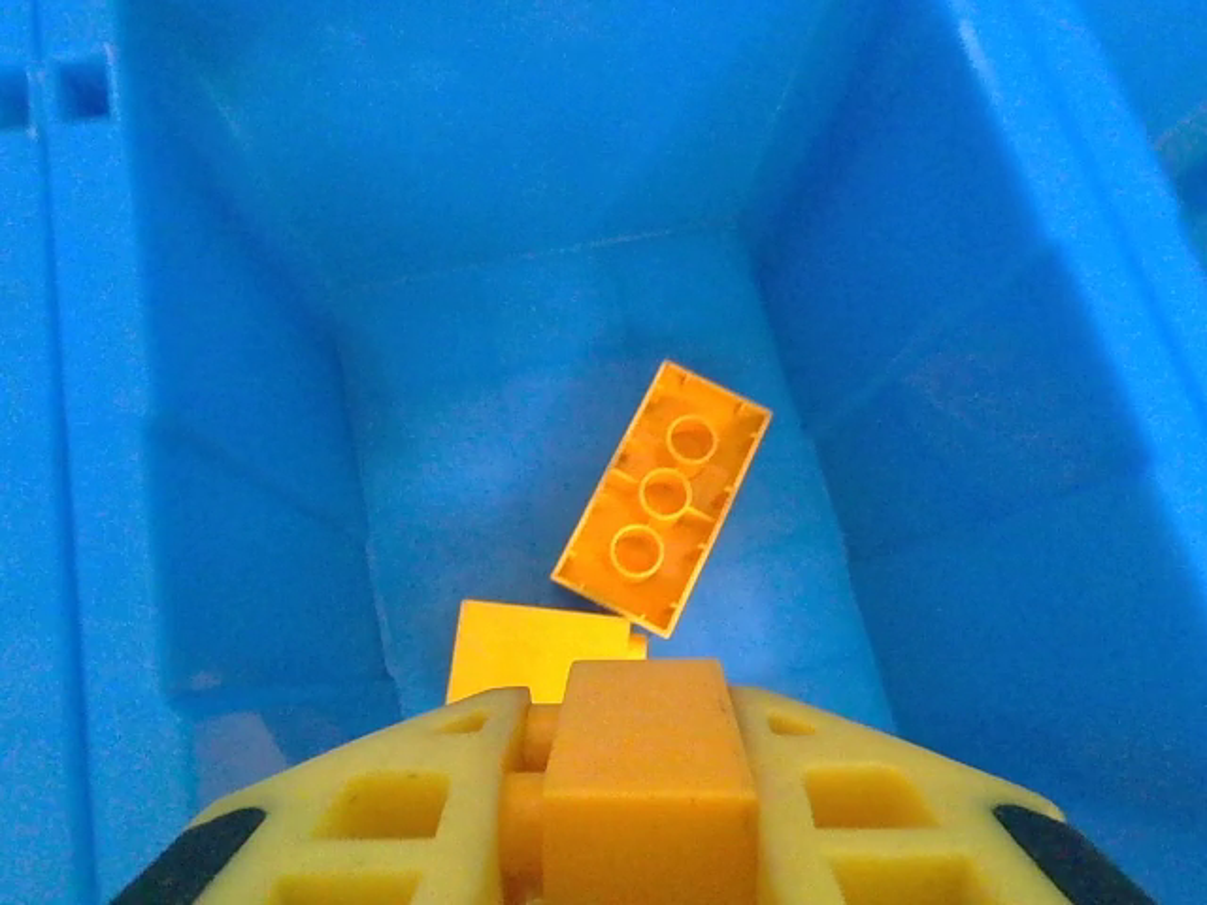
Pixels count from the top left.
Question: Locate a long orange brick and estimate the distance from the camera (cm).
Answer: [664, 496], 18 centimetres

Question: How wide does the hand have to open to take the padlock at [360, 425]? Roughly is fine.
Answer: No padlock visible

Question: Locate the orange held brick and estimate the distance from the camera (cm).
Answer: [645, 813], 6 centimetres

